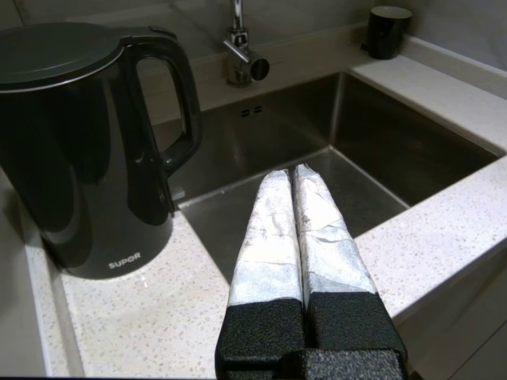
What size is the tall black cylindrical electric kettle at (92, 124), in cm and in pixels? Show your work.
Actual span: about 18.9 cm
Endpoints: (13, 184), (185, 54)
Apparent span = sqrt((185 - 13)^2 + (184 - 54)^2) = 216 px
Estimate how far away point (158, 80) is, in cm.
67.4
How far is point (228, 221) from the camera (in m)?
0.749
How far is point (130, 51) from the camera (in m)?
0.294
